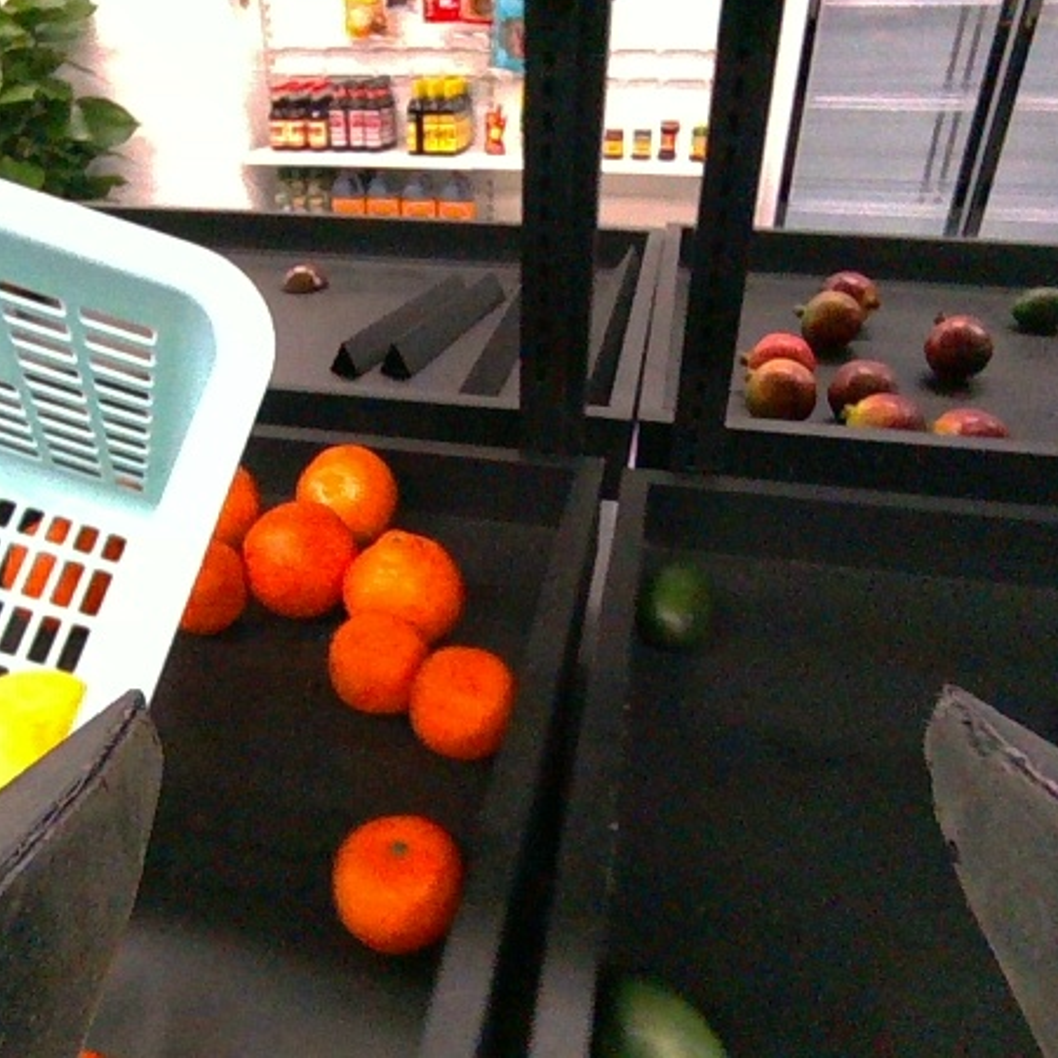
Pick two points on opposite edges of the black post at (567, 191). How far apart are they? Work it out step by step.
True size ~ 6.2 cm
Edge pixels: (522, 190), (597, 192)
Size in pixels = sqrt((597 - 522)**2 + (192 - 190)**2) = 75 px
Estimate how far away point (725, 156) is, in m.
0.741
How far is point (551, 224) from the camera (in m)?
0.768
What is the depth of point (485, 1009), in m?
0.413
